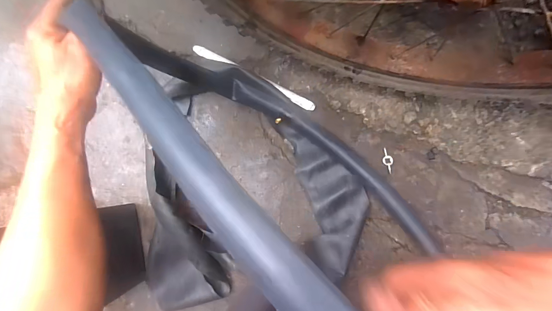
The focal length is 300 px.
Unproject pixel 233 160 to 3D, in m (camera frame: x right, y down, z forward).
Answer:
(-0.083, 0.009, 0.590)

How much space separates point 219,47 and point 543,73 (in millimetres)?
532

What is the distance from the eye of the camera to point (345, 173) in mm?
552

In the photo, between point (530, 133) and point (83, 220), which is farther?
point (530, 133)

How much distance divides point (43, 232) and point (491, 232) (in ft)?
2.10

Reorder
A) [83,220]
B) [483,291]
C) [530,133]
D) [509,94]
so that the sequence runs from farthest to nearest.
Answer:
1. [530,133]
2. [509,94]
3. [83,220]
4. [483,291]

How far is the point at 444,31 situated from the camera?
0.55 metres

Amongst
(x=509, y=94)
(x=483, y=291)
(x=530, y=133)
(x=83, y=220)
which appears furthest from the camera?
(x=530, y=133)

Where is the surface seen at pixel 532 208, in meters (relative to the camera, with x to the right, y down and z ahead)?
(0.451, 0.092, 0.532)

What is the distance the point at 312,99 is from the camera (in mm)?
596

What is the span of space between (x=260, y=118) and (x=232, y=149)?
82 mm

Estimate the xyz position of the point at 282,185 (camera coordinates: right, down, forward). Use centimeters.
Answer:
(1.3, 5.8, 58.2)

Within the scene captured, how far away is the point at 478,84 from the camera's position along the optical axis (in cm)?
44.4

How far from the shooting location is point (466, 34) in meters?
0.54

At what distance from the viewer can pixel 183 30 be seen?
0.63m

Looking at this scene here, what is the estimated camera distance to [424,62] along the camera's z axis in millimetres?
464

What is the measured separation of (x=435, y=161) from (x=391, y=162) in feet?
0.27

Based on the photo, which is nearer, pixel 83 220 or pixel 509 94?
pixel 83 220

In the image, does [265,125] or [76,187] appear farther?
[265,125]

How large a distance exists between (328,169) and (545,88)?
1.058 ft

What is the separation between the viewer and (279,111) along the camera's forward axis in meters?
0.58

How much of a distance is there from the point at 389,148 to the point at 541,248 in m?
0.30

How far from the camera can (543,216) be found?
0.53m
